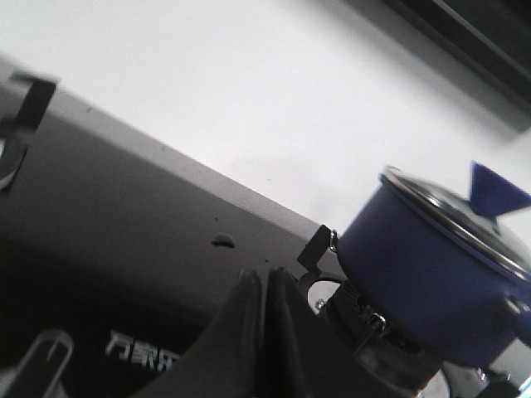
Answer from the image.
Query: Give me the position of the blue lid knob, taking the gripper's closed fingertip point as the reference, in centimetres along the camera axes (x right, y up, z backward).
Result: (17.9, 2.2, -20.6)
